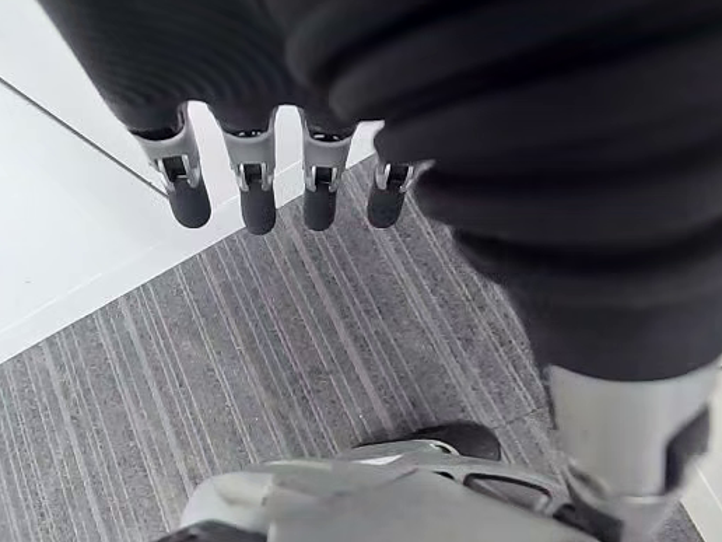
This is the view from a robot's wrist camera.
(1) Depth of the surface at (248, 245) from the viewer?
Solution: Approximately 69.6 centimetres
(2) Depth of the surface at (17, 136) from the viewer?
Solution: Approximately 35.3 centimetres
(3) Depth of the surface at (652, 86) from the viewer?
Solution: Approximately 4.8 centimetres
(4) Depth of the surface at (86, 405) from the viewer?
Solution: Approximately 69.3 centimetres
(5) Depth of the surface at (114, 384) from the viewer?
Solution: Approximately 69.2 centimetres
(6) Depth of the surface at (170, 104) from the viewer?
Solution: Approximately 9.8 centimetres
